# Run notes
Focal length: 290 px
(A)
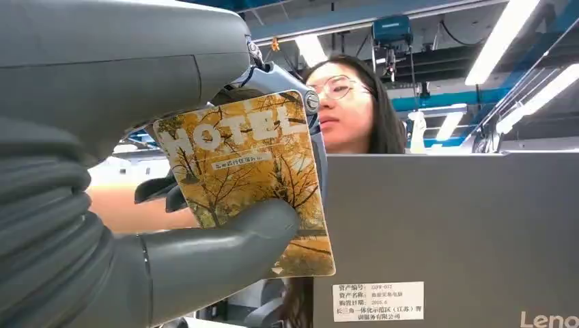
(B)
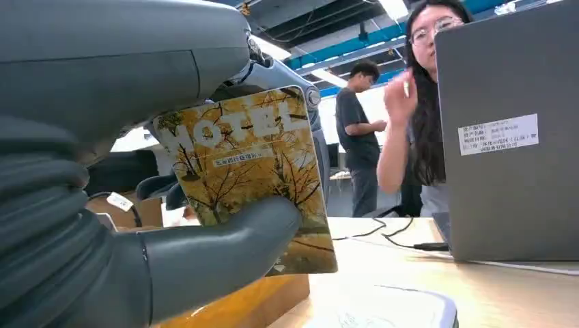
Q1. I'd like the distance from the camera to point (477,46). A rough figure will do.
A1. 26 centimeters

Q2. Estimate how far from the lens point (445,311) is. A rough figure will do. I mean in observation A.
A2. 19 centimeters

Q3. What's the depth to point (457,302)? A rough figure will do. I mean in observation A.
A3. 19 centimeters

